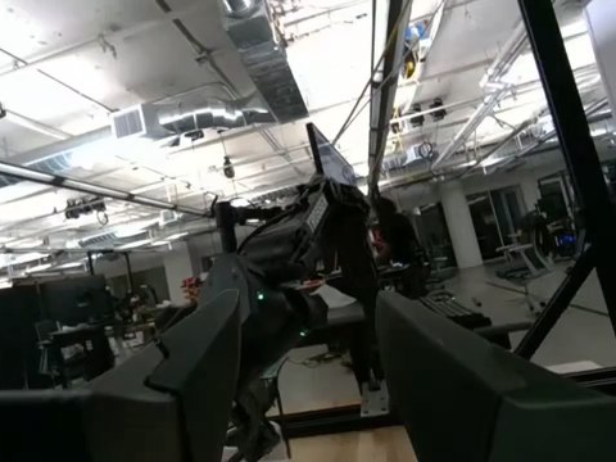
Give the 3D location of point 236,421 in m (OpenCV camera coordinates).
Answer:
(-0.069, 0.184, 0.394)

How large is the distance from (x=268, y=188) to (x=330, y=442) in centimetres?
480.8

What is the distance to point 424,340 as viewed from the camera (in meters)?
0.081

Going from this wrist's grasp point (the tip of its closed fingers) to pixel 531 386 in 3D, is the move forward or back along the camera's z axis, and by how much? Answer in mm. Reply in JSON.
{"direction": "back", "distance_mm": 48}

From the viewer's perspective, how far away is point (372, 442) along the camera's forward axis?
1.873 ft

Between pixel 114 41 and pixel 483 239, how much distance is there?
4.082 metres

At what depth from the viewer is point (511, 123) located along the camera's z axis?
198.93 inches

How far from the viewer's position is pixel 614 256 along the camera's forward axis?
0.693 meters

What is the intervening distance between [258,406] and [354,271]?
32.7 cm

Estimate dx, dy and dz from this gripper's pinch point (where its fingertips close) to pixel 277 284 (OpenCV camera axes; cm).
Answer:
(-3.0, 3.0, 28.3)

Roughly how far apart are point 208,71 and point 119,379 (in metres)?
3.741

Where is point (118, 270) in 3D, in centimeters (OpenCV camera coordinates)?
(-224.9, 46.4, 474.4)

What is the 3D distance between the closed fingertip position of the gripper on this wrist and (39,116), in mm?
4110

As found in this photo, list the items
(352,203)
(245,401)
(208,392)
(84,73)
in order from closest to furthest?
1. (208,392)
2. (245,401)
3. (352,203)
4. (84,73)

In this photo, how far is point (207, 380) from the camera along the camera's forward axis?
7.0cm

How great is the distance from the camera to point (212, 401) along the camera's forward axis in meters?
0.074

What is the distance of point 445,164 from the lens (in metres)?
5.017

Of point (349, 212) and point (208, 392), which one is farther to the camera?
point (349, 212)

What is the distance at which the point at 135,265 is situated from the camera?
15.717ft

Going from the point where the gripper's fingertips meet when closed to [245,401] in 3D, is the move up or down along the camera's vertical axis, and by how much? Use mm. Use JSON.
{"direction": "down", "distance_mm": 143}

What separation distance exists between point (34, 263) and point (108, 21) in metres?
3.217

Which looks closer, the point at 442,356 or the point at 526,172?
the point at 442,356

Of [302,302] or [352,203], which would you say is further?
[352,203]

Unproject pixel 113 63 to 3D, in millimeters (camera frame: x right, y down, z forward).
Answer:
(-1495, -1288, 3070)

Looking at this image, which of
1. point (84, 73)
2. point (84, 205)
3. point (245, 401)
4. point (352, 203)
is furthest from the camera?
point (84, 205)

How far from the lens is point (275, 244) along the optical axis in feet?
1.317
